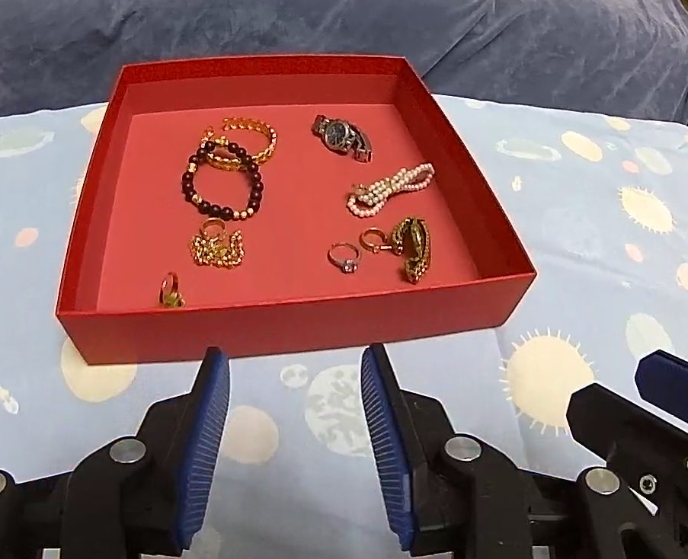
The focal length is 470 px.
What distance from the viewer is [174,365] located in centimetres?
23.2

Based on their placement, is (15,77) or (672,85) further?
(672,85)

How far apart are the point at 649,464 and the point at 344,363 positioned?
6.84 inches

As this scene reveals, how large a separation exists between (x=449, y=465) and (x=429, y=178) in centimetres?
28.4

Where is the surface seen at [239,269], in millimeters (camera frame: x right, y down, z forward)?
(-62, -5, 275)

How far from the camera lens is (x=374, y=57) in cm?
36.8

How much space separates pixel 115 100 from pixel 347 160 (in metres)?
0.181

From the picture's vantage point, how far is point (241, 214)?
0.297 meters

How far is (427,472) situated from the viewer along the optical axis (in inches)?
3.09

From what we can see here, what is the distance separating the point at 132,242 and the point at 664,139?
57.6cm

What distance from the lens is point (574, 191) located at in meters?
0.365

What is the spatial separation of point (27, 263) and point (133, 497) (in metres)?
0.255

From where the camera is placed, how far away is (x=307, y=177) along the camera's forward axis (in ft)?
1.096

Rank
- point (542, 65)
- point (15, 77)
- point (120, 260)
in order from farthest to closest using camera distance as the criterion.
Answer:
1. point (542, 65)
2. point (15, 77)
3. point (120, 260)

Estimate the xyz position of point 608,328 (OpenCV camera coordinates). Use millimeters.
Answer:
(178, 35, 282)

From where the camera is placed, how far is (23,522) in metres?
0.060

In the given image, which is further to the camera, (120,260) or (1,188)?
(1,188)

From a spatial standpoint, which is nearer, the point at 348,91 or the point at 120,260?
the point at 120,260

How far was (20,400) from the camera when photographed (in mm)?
202

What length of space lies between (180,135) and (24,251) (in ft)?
0.504

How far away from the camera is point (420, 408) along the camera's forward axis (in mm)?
96

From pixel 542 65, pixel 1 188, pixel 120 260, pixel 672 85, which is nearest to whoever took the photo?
pixel 120 260

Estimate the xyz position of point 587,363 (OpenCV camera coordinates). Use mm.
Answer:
(152, 54, 264)
